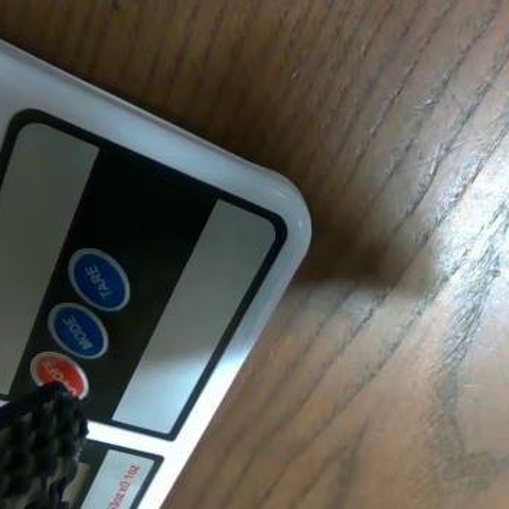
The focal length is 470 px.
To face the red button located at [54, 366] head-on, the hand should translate 56 mm left and 2 mm up.
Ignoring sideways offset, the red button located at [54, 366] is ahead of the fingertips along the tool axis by 12 mm.
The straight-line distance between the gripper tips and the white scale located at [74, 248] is 57 mm.
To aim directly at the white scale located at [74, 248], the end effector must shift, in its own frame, up.
